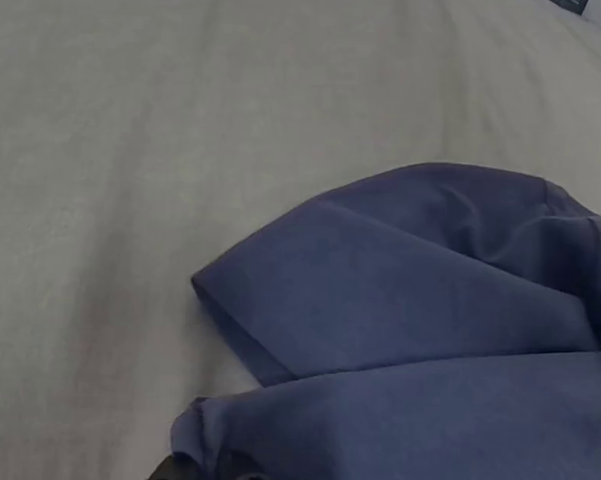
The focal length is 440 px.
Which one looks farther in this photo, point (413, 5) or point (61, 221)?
point (413, 5)

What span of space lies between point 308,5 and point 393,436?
0.318 metres

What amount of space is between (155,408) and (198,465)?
1.23 inches

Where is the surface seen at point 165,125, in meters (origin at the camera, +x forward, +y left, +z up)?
(0.192, 0.060, 0.054)

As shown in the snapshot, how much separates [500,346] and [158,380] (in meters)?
0.122

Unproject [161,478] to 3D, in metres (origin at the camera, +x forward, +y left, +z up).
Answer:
(0.084, 0.029, -0.053)

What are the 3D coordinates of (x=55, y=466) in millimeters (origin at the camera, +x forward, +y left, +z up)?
(98, 67, -64)

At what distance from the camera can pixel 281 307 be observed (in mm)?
144

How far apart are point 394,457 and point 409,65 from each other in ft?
0.865

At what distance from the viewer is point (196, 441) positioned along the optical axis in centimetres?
10.7

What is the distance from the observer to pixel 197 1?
0.941 feet

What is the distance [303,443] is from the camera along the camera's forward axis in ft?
0.373

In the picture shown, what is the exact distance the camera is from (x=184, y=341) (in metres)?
0.133

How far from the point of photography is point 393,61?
0.962 feet

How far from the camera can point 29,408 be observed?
0.346ft

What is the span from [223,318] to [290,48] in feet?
0.639

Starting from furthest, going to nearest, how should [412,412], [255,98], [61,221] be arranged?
[255,98] → [61,221] → [412,412]

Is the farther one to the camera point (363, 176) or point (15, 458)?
point (363, 176)

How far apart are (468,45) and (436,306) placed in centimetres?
31.4

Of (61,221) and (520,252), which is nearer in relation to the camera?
(61,221)

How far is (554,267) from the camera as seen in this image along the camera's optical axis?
0.602ft

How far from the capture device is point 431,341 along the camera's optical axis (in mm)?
146

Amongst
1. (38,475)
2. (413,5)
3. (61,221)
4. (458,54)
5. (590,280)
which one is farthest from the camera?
(413,5)
